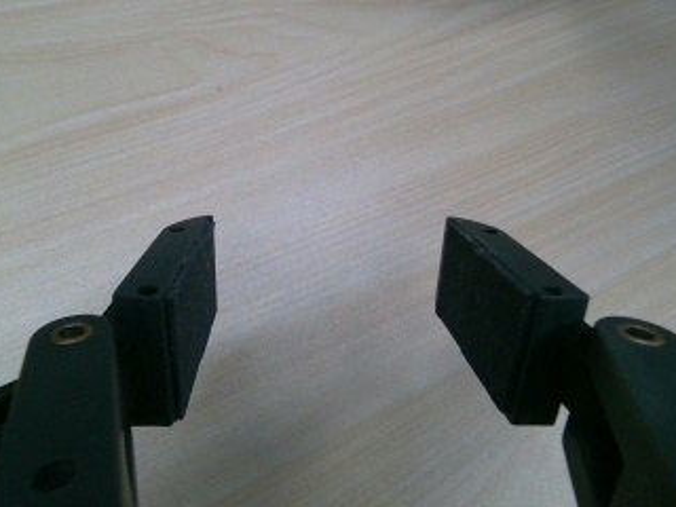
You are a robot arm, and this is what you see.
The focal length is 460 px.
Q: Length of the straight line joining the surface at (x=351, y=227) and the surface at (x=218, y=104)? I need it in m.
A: 0.066 m.
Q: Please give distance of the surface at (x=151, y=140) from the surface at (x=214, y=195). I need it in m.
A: 0.030 m.
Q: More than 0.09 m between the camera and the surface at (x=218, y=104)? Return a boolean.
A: True
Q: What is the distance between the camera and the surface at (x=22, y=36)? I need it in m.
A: 0.158 m.
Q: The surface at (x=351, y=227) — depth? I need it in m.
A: 0.145 m.
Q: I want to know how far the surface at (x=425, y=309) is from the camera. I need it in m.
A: 0.137 m.
